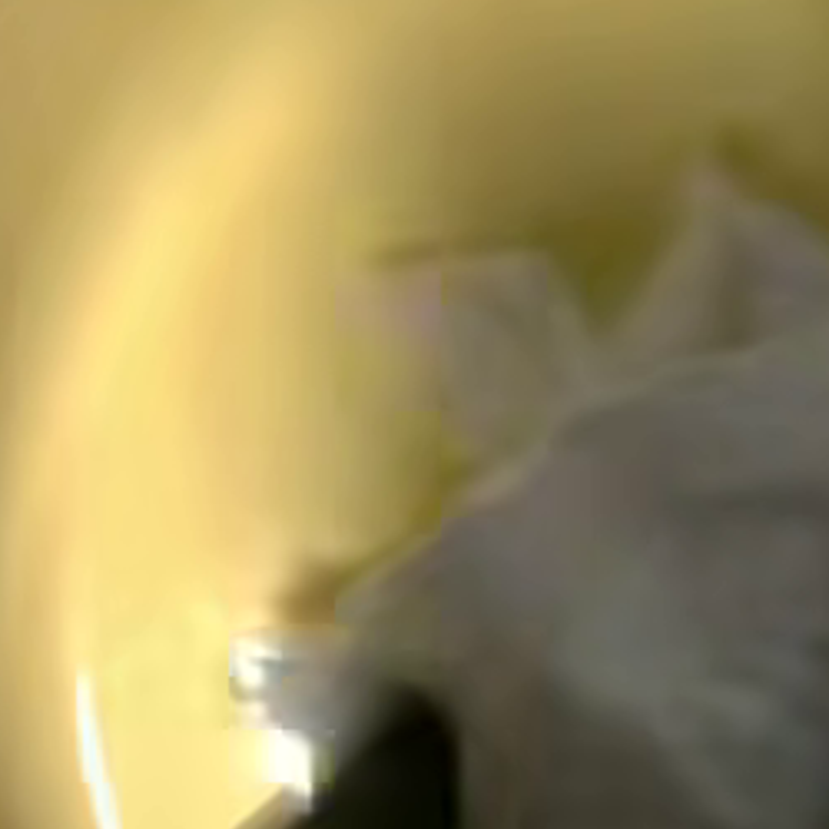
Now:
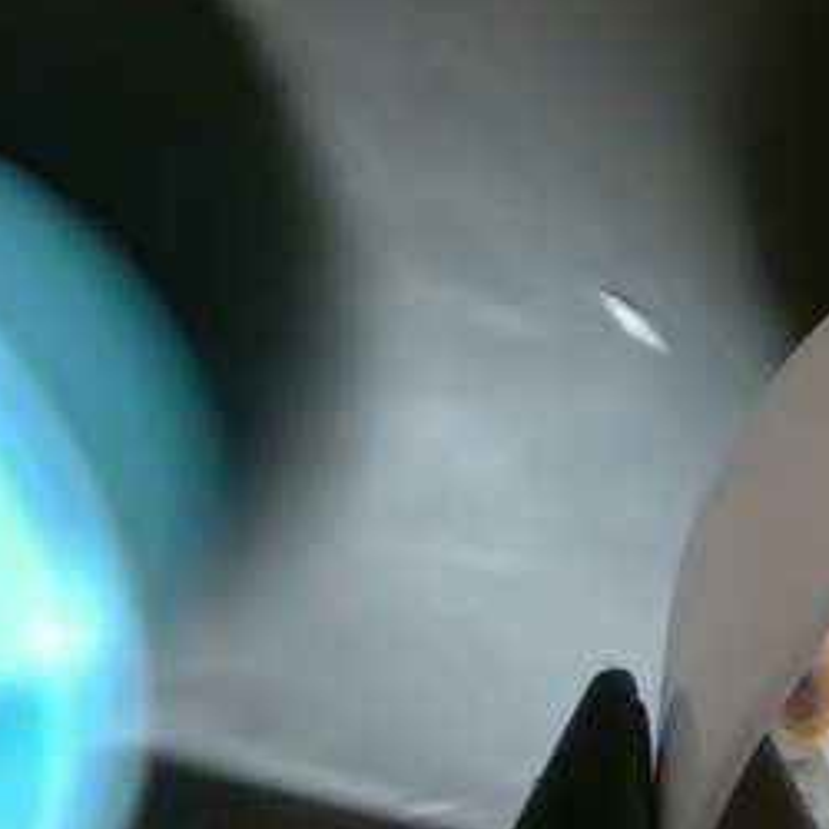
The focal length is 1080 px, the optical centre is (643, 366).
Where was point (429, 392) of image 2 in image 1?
out of view
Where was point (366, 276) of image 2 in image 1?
out of view
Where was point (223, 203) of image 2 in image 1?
out of view
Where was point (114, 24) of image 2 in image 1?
out of view
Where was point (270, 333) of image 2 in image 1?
out of view
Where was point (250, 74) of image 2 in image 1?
out of view
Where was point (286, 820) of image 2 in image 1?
out of view
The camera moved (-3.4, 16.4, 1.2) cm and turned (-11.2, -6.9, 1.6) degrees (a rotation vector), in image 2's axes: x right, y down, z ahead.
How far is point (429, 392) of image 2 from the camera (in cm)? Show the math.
In image 1: out of view, so can't triangulate
Estimated depth ≈ 15.5 cm
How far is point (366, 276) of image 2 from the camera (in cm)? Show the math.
In image 1: out of view, so can't triangulate
Estimated depth ≈ 15.0 cm
